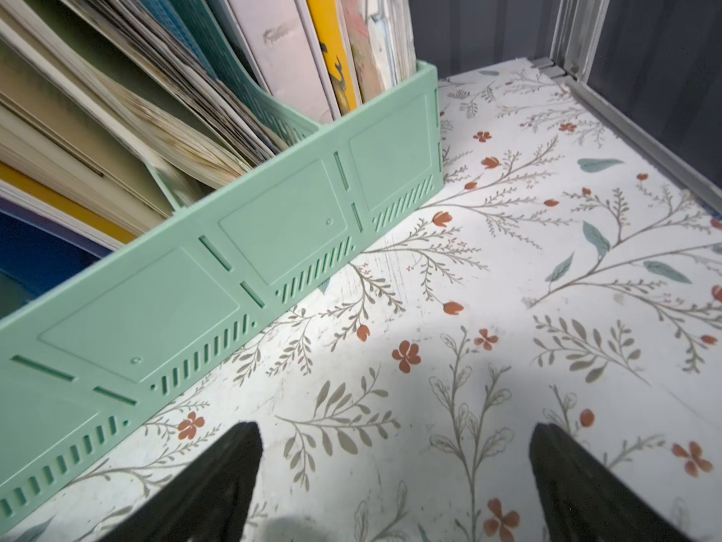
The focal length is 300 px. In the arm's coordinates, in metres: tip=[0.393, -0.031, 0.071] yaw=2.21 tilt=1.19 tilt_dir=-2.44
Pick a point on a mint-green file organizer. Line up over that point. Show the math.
Mint-green file organizer: pixel (94, 356)
Spot straight below the gripper: (420, 475)
Gap right in the picture ≈ -0.150 m
Gap up in the picture ≈ 0.039 m
Picture right, in the arm's axes = (cos(yaw), sin(yaw)) = (cos(2.21), sin(2.21)) = (-0.597, 0.803)
Picture up, in the arm's axes = (-sin(yaw), cos(yaw)) = (-0.803, -0.597)
Move = gap right · picture right + gap up · picture up = -0.150 · (-0.597, 0.803) + 0.039 · (-0.803, -0.597) = (0.058, -0.144) m
New position = tip + move = (0.393, -0.031) + (0.058, -0.144) = (0.451, -0.175) m
Length of the move = √(0.058² + (-0.144)²) = 0.155 m
Already lined up (within 0.02 m)? 0.155 ≥ 0.02, so no
